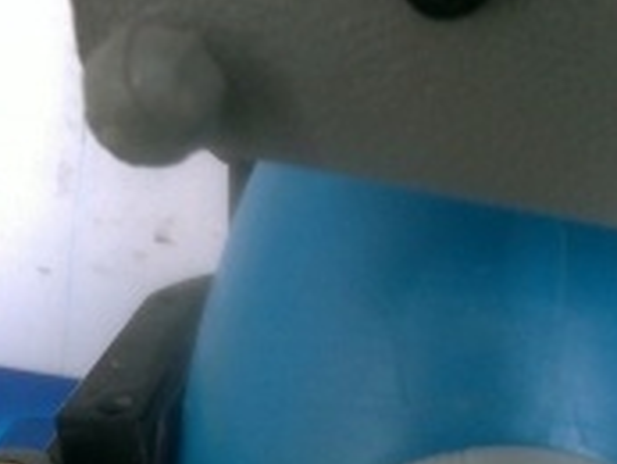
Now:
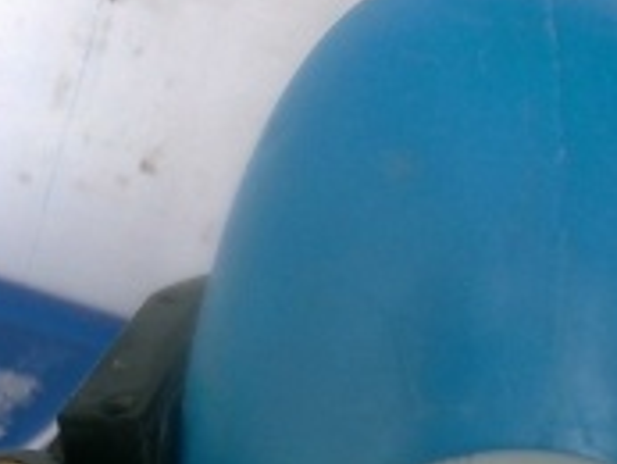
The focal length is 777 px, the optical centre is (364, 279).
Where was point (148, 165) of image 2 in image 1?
[162, 237]
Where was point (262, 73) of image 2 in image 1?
hidden
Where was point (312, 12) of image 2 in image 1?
hidden
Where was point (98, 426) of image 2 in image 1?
on the gripper
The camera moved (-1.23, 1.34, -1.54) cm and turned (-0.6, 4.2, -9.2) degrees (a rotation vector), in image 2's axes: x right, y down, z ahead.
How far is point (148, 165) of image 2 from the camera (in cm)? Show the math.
Same point in image 1: (162, 237)
Lens distortion: small
With the camera's turn undone = (162, 237) rotated by (0.6, -4.2, 9.2) degrees = (110, 191)
Disparity in x = 110 − 148 = -38 px
Pixels from centre = 110 − 364 = -254 px
Depth = (focal length × move right − pixels from centre × move ahead) / disparity = (777 × (-1.23) − (-254) × (-1.54)) / (-38) = (-955.71 − 391.16) / (-38) = -1346.87 / (-38) = 35.4 cm
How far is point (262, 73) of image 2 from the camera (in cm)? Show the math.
Same point in image 1: hidden, so can't triangulate
Depth ≈ 35.3 cm
